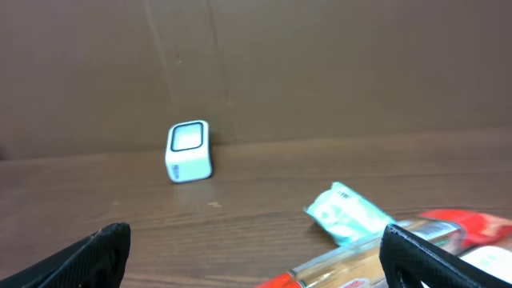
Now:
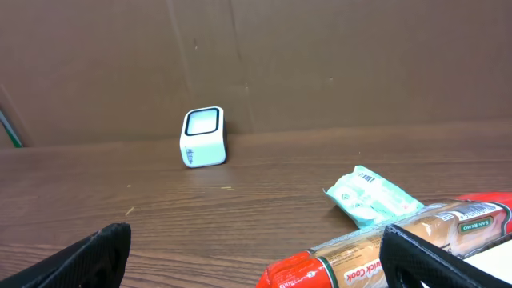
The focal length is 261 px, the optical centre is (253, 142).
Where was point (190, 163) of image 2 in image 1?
[177, 178]
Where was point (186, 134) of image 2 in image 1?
[172, 149]
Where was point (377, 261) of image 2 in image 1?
[352, 281]
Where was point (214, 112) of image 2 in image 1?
[198, 126]
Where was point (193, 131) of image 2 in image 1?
[178, 147]
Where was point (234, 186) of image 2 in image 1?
[220, 201]
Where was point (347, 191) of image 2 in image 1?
[326, 210]
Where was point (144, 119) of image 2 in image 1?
[128, 131]
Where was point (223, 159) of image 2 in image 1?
[209, 174]
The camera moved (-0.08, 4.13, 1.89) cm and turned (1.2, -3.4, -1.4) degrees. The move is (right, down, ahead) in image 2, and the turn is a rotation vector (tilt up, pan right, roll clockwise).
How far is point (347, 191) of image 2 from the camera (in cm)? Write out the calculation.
In image 1: (326, 210)
Lens distortion: small
Corrected for the turn = (326, 210) rotated by (-1.2, 3.4, 1.4) degrees = (342, 219)
Shift in y = 219 - 191 = 28 px
Pixels from centre = 219 - 142 = 77 px
Depth = (focal length * move down - pixels from centre * move ahead) / shift = (261 * 4.13 - 77 * 1.89) / 28 = (1077.93 - 145.53) / 28 = 932.4 / 28 = 33.3 cm
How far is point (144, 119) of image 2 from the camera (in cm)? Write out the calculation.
In image 1: (128, 131)
Lens distortion: small
Corrected for the turn = (128, 131) rotated by (-1.2, 3.4, 1.4) degrees = (147, 134)
Shift in y = 134 - 119 = 15 px
Pixels from centre = 134 - 142 = -8 px
Depth = (focal length * move down - pixels from centre * move ahead) / shift = (261 * 4.13 - (-8) * 1.89) / 15 = (1077.93 - (-15.12)) / 15 = 1093.05 / 15 = 72.9 cm
